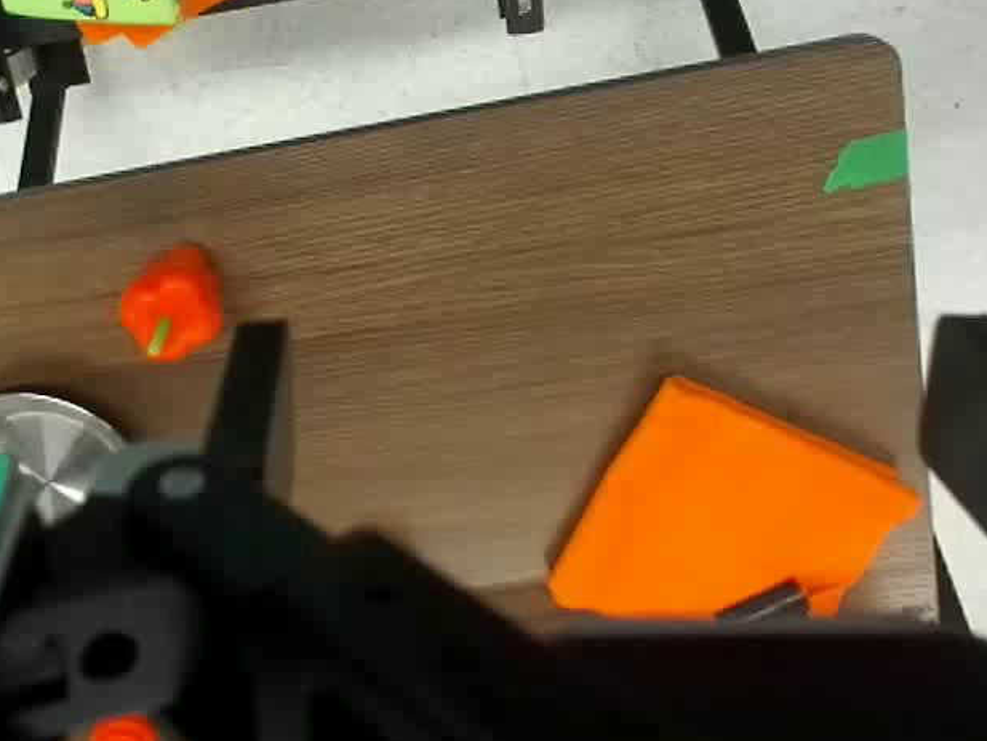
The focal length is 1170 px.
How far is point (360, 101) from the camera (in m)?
1.313
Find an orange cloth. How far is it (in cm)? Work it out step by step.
Position in the image: (709, 508)
Edges: (596, 480), (852, 588)
Apparent span = √((852 - 596)² + (588 - 480)²) = 278 px
Actual span ≈ 16.0 cm
Depth = focal length · actual span / apparent span = 1170 · 16.0 / 278 = 67.3 cm
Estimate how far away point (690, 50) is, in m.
1.275
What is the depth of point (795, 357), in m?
0.634
